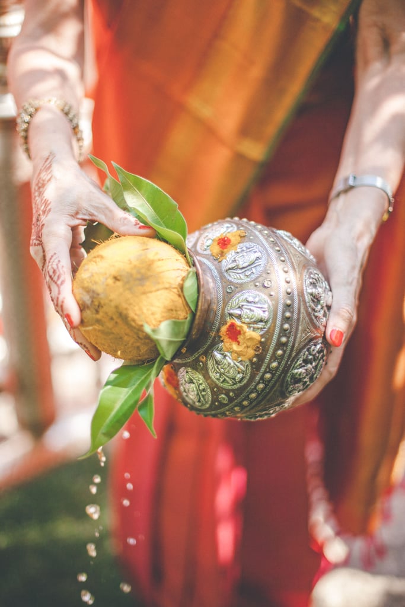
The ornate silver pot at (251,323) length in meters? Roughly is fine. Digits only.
0.16
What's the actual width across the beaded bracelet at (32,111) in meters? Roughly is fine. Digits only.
0.07
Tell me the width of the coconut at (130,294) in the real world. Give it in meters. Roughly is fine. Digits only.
0.10
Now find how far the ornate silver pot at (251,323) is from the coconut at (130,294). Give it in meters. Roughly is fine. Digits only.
0.11
